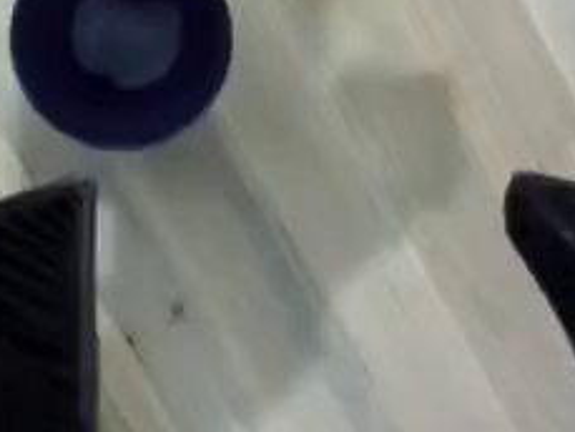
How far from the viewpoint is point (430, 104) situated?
1.398 feet

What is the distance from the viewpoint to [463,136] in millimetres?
431

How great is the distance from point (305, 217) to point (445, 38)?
0.100 metres

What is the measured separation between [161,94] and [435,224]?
0.146m

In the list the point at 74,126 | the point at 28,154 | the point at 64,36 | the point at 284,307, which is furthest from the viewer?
the point at 284,307

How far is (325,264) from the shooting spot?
43.6cm

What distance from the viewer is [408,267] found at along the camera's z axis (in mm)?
441

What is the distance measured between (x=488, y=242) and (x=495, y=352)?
52mm

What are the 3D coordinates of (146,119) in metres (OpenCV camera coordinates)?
(-0.052, -0.036, 0.338)

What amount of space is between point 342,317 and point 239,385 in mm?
58

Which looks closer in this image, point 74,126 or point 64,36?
point 74,126

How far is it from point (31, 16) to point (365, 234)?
0.632ft

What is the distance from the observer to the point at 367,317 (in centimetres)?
44.4

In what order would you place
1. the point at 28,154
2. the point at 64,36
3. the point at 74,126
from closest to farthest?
the point at 74,126 < the point at 64,36 < the point at 28,154

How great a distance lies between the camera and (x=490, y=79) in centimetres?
42.7

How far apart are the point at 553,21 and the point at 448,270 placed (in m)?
0.119

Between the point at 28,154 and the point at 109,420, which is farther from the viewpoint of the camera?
the point at 109,420

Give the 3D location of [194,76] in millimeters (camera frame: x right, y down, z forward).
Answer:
(-35, -53, 343)

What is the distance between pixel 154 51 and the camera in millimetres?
386

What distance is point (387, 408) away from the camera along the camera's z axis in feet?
1.491

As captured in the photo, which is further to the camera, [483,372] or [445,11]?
[483,372]

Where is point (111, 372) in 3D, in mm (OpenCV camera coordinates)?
(-83, 75, 433)

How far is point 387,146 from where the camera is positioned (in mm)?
428
